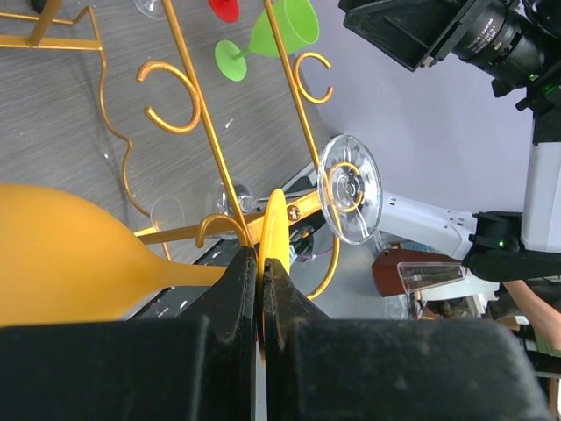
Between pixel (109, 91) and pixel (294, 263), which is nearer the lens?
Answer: pixel (109, 91)
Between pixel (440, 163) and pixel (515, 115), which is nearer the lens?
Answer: pixel (515, 115)
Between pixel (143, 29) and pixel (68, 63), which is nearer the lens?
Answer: pixel (68, 63)
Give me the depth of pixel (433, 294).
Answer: 110.7 centimeters
